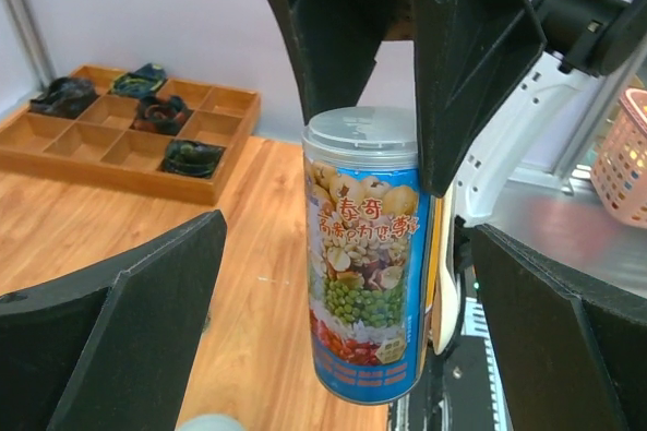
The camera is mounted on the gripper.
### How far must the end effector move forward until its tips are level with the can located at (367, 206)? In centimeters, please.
2.1 centimeters

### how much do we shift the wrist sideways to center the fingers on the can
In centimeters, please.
0.8 centimeters to the right

